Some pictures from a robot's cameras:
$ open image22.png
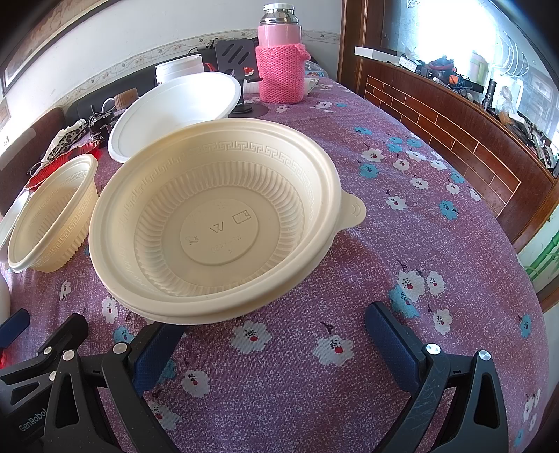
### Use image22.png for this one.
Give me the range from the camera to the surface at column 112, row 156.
~6.0 in

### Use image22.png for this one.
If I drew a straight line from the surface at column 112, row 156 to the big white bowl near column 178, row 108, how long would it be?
~4.1 in

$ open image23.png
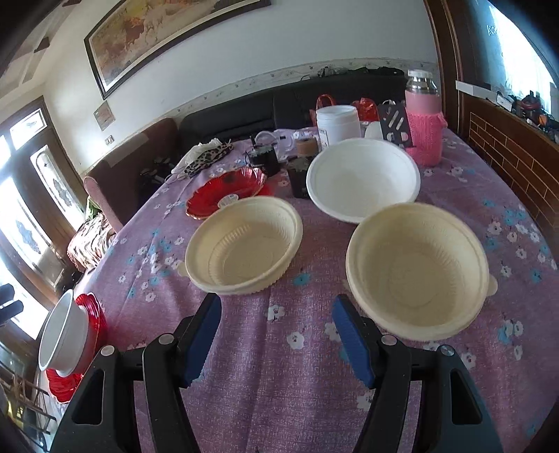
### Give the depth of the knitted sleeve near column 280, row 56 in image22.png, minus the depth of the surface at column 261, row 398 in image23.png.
3.1 in

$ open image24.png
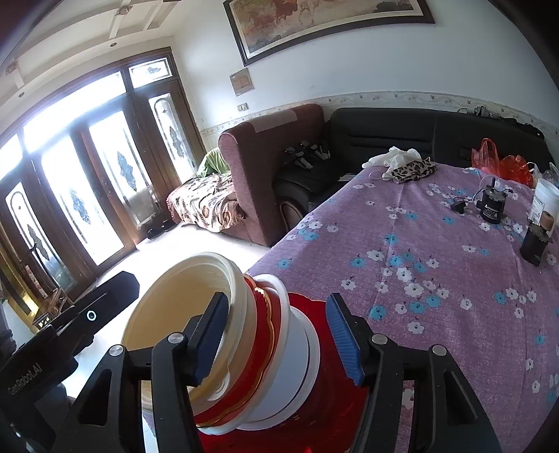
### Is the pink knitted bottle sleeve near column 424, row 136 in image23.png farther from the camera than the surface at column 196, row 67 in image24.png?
nope

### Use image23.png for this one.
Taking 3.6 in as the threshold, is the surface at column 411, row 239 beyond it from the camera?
yep

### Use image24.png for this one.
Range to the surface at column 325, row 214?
~16.3 in

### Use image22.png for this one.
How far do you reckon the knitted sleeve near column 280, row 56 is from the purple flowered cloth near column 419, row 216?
~11.4 in

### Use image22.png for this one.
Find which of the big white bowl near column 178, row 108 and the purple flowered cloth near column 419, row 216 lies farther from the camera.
the big white bowl

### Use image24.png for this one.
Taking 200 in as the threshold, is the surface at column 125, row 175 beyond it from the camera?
nope

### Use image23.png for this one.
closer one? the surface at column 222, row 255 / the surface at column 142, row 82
the surface at column 222, row 255

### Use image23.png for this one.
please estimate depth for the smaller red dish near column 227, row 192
~17.1 in

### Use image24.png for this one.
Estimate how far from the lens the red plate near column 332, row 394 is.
~6.2 in

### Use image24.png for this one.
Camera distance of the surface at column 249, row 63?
~66.2 in

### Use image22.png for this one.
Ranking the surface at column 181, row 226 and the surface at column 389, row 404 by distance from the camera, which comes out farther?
the surface at column 181, row 226

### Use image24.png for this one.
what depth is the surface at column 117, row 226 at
~86.7 in

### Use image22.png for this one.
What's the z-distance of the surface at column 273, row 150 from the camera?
~5.6 in

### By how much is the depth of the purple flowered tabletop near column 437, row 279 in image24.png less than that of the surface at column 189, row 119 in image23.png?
47.6 in

